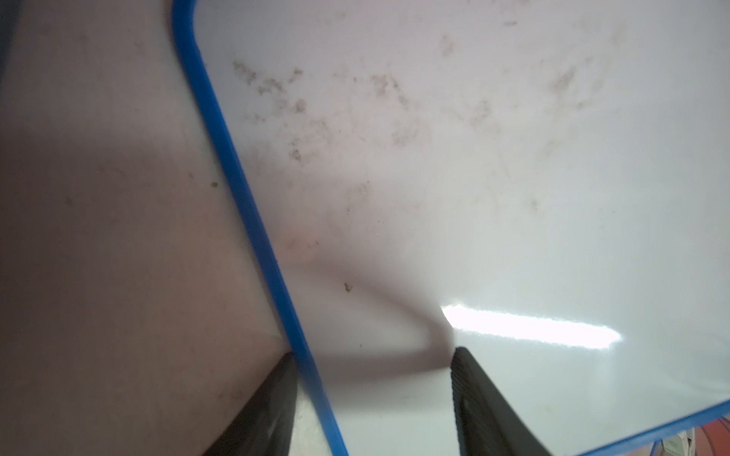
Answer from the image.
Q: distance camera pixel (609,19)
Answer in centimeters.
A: 7.9 centimeters
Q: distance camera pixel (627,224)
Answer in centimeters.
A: 9.4 centimeters
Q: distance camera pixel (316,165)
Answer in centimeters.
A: 7.8 centimeters
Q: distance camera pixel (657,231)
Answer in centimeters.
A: 9.7 centimeters
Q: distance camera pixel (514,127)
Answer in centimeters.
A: 8.3 centimeters
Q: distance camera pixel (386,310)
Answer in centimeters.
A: 9.2 centimeters
